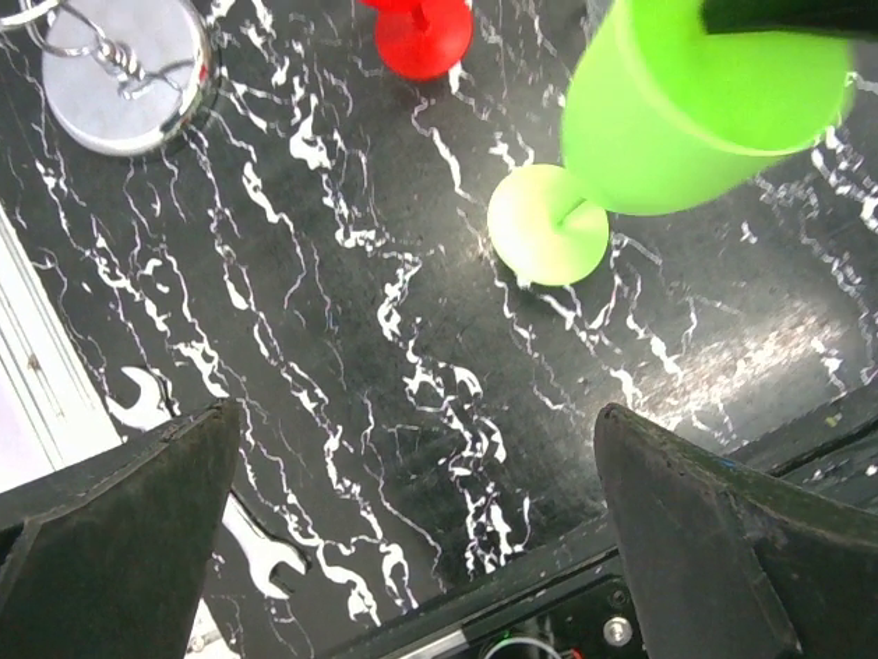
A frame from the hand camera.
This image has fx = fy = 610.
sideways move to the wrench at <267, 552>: left 12.1 cm
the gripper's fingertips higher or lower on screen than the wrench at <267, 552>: higher
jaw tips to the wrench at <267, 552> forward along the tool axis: 9.4 cm
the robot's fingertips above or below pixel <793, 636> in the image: above
